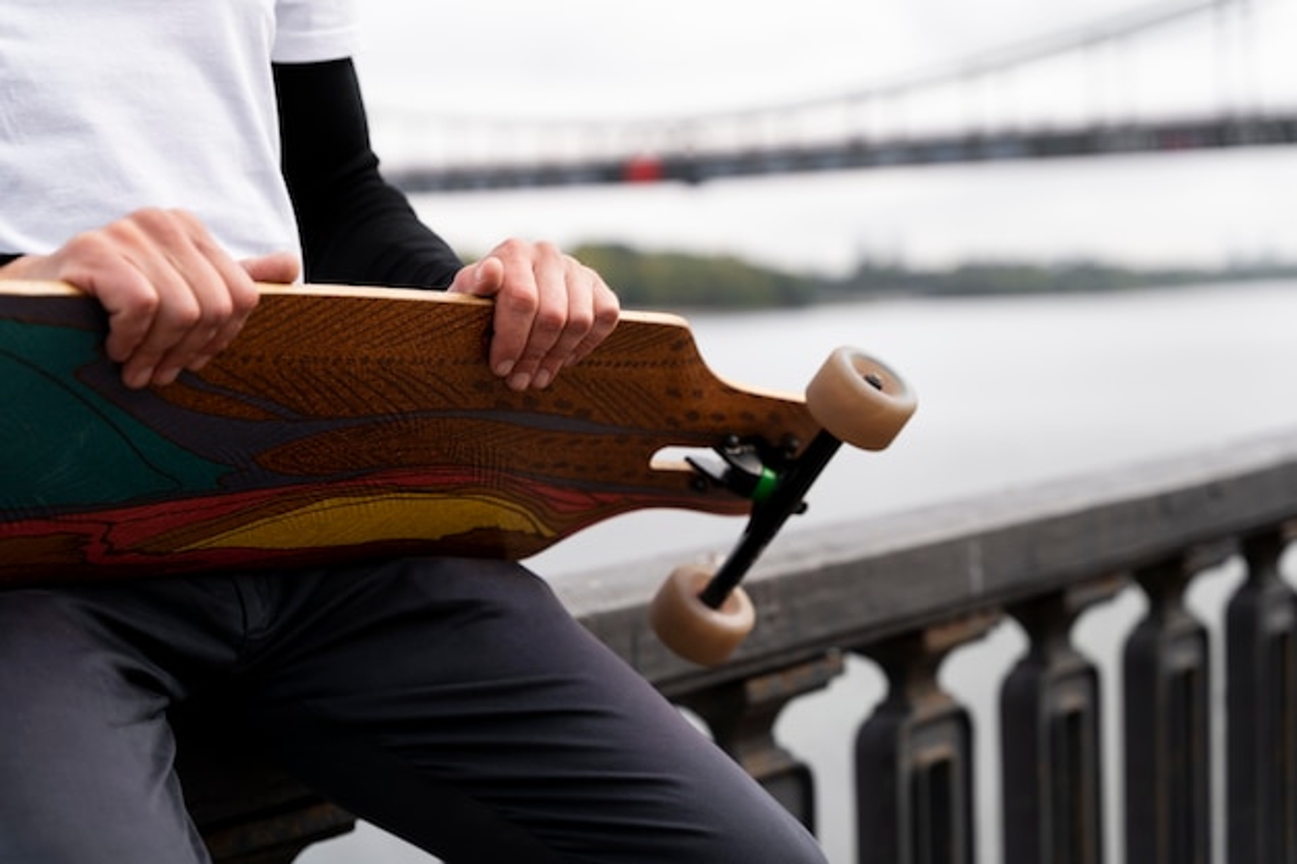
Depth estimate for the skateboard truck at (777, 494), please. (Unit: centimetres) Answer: about 149.7 cm
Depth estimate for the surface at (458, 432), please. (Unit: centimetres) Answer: about 137.2 cm
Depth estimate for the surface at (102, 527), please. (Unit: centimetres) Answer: about 128.0 cm
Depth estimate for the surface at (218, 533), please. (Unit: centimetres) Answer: about 132.6 cm
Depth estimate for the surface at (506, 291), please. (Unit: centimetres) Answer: about 130.7 cm
